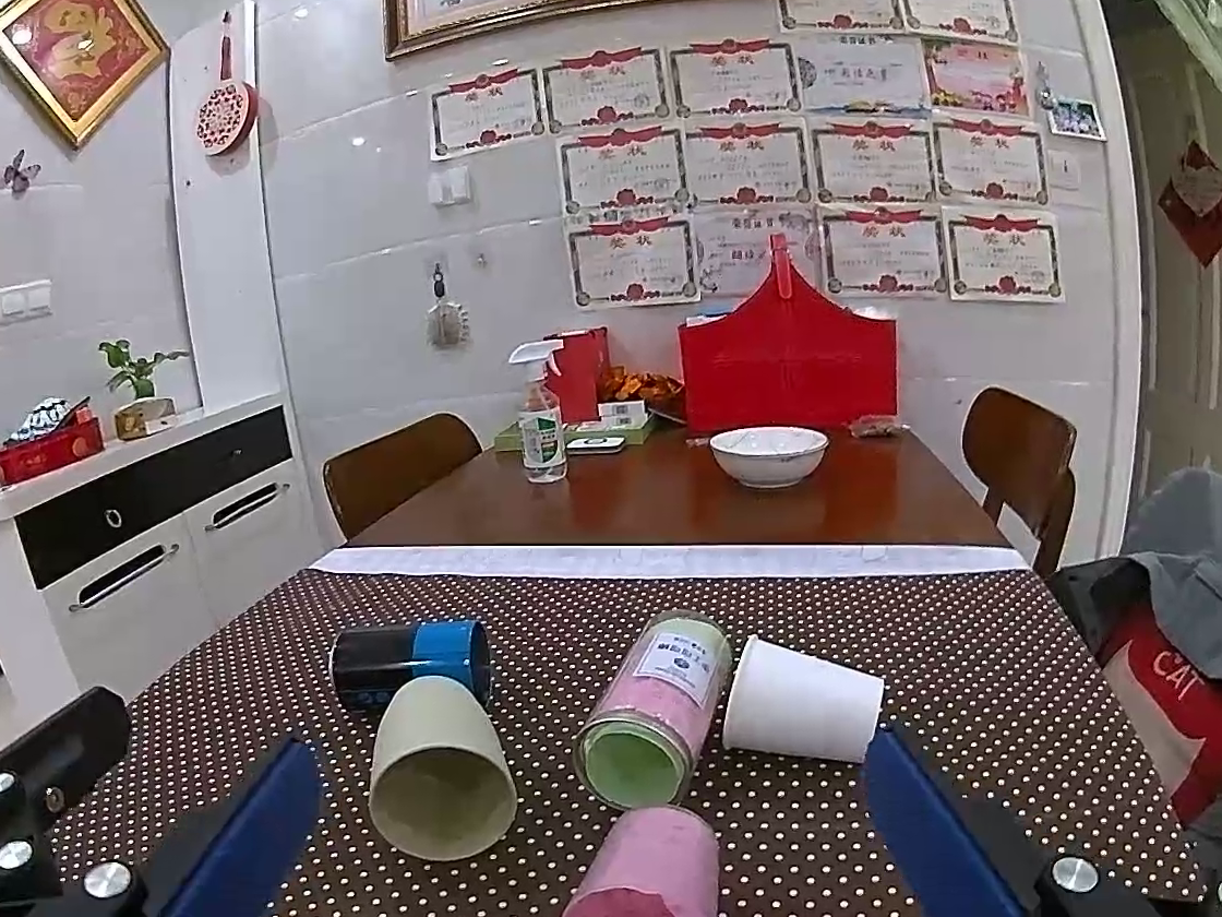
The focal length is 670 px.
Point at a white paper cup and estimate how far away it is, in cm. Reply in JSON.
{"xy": [803, 700], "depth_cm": 36.3}
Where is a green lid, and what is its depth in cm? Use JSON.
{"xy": [635, 766], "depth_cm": 36.1}
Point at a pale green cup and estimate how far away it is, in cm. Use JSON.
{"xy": [443, 771], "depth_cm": 39.5}
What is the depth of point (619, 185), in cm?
130.2
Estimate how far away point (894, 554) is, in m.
0.639
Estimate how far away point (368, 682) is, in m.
0.454
